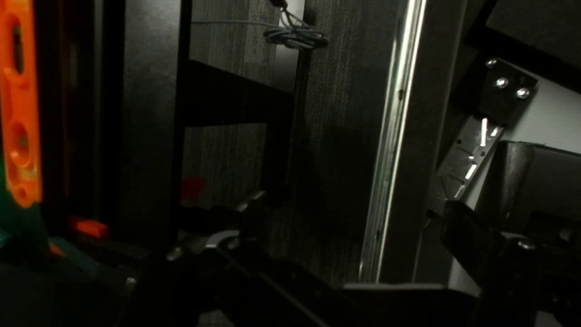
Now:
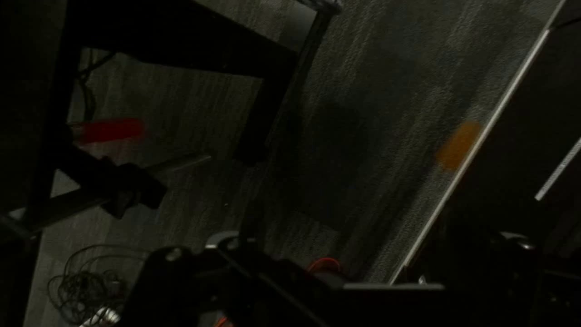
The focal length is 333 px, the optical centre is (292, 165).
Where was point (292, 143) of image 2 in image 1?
[309, 175]
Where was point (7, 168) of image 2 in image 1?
[144, 223]
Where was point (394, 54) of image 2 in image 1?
[376, 68]
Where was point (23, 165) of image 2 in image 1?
[158, 216]
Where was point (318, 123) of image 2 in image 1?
[328, 149]
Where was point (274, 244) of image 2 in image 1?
[320, 277]
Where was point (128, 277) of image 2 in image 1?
out of view
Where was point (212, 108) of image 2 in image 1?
[226, 166]
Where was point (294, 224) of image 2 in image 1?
[334, 251]
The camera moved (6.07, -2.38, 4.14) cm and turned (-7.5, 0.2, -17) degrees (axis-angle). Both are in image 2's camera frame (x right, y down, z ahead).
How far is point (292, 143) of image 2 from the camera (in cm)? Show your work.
Same point in image 1: (309, 175)
Lens distortion: small
Corrected for the turn = (309, 175) rotated by (7.5, -0.2, 17) degrees = (311, 136)
Disparity in x = 311 - 292 = 19 px
Pixels from centre = 311 - 292 = 19 px
Depth = (focal length * move right - pixels from centre * move ahead) / disparity = (333 * 6.07 - 19 * 4.14) / 19 = (2021.31 - 78.66) / 19 = 1942.65 / 19 = 102.2 cm
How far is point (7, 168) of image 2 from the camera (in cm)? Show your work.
Same point in image 1: (144, 223)
Lens distortion: small
Corrected for the turn = (144, 223) rotated by (7.5, -0.2, 17) degrees = (139, 134)
Disparity in x = 139 - 7 = 132 px
Pixels from centre = 139 - 292 = -153 px
Depth = (focal length * move right - pixels from centre * move ahead) / disparity = (333 * 6.07 - (-153) * 4.14) / 132 = (2021.31 - (-633.42)) / 132 = 2654.73 / 132 = 20.1 cm
